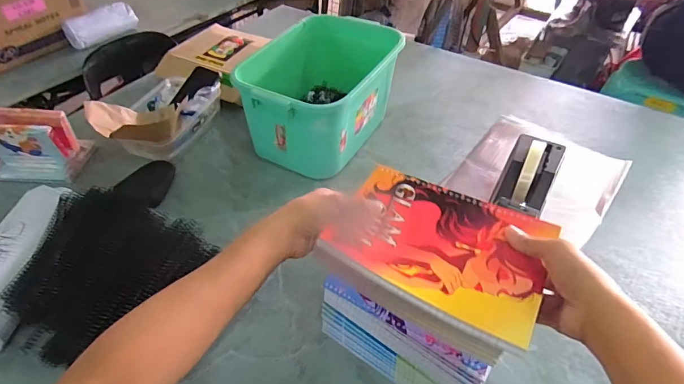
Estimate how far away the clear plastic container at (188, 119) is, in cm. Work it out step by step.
Edges: (137, 155), (217, 83)
Real size ≈ 24.8 cm
Apparent size = √((217 − 137)² + (155 − 83)²) = 108 px
Focal length ≈ 390 px
Depth = focal length × real size / apparent size = 390 × 24.8 / 108 = 89.6 cm
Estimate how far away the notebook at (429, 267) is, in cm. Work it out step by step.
Edges: (322, 237), (538, 312)
Real size ≈ 23.0 cm
Apparent size = √((538 − 322)² + (312 − 237)²) = 229 px
Depth = focal length × real size / apparent size = 390 × 23.0 / 229 = 39.2 cm
